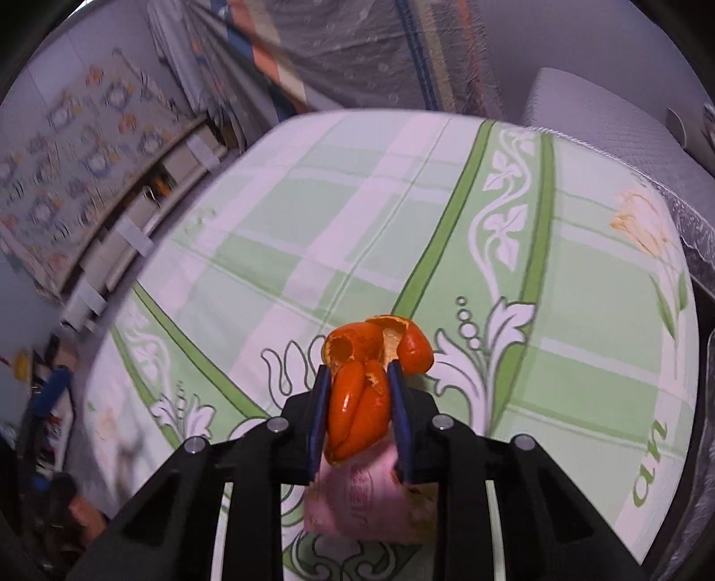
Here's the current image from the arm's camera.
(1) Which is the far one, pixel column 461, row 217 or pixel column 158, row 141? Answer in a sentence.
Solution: When pixel column 461, row 217 and pixel column 158, row 141 are compared by camera distance, the farther is pixel column 158, row 141.
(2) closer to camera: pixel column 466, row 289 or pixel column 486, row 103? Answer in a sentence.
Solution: The nearer to the camera, of pixel column 466, row 289 and pixel column 486, row 103, is pixel column 466, row 289.
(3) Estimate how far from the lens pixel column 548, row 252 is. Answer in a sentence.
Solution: Seen from the camera, pixel column 548, row 252 lies at a depth of 0.177 m.
